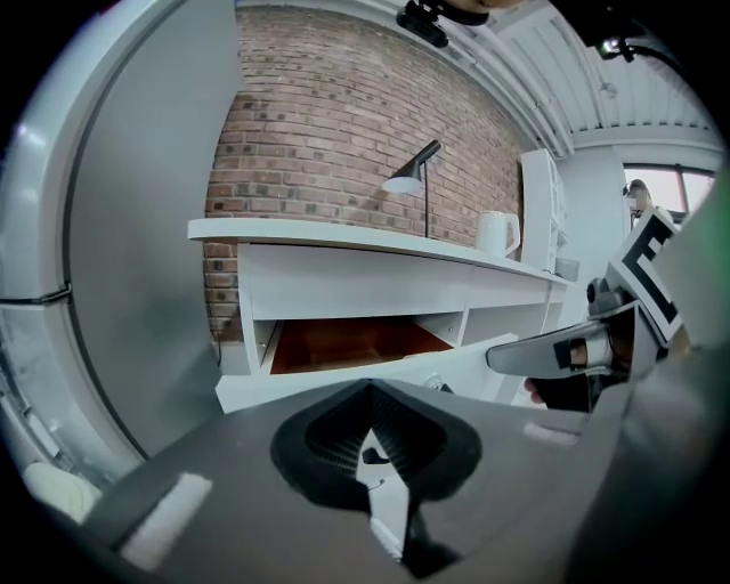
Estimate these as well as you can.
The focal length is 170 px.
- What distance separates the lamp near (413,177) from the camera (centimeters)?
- Approx. 53.3 cm
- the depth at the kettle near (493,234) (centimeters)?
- Approx. 61.0 cm
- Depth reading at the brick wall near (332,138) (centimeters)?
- Approx. 57.2 cm
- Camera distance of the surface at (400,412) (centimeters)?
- Approx. 7.5 cm
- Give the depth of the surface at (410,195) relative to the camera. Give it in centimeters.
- Approx. 75.5 cm
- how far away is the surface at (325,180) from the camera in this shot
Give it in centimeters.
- Approx. 61.0 cm
